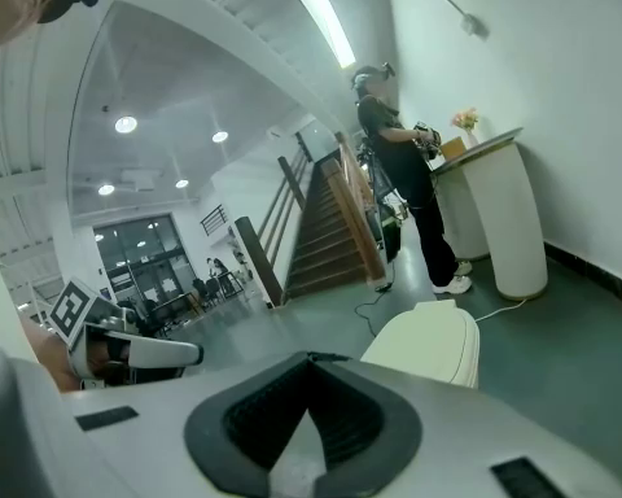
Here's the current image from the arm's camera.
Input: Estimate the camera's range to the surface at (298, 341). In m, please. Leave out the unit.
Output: 1.5
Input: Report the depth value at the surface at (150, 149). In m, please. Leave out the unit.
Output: 3.8
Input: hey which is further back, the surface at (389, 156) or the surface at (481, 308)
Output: surface at (389, 156)
